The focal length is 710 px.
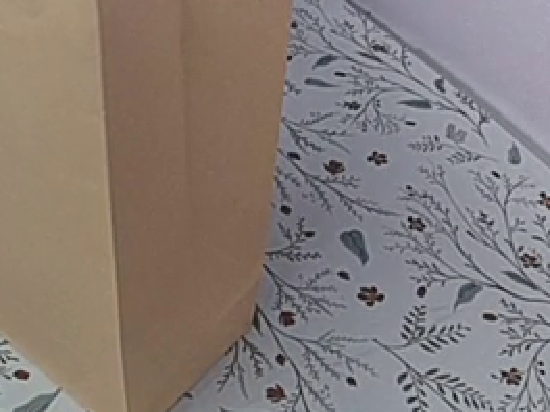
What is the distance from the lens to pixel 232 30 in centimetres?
26.2

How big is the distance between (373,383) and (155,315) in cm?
16.4

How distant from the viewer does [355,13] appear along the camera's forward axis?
2.420 ft

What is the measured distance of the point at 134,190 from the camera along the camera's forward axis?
248 mm

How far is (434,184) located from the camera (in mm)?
554

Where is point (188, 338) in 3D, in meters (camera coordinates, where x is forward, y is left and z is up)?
(0.356, 0.043, -0.067)

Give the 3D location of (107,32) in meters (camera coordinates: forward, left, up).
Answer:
(0.197, 0.048, 0.050)

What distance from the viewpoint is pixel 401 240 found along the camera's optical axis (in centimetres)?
50.4

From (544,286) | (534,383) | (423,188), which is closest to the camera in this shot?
(534,383)

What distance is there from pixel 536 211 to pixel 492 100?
15.6 centimetres

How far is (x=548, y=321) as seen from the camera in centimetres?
46.4

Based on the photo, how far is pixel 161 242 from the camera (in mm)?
284

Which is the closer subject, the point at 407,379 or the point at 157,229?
the point at 157,229

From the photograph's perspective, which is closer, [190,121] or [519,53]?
[190,121]

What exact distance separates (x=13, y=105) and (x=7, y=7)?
43 millimetres

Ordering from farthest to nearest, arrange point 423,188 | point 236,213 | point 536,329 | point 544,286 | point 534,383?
point 423,188 > point 544,286 > point 536,329 > point 534,383 > point 236,213

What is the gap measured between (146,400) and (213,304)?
0.060 metres

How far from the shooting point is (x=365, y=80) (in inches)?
25.47

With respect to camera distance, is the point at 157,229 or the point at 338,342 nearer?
the point at 157,229

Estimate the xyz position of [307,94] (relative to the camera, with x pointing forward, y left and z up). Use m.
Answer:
(0.621, -0.029, 0.097)

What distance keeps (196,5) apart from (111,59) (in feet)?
0.160

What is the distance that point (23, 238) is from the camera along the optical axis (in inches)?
11.63

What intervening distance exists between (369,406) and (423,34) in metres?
0.432
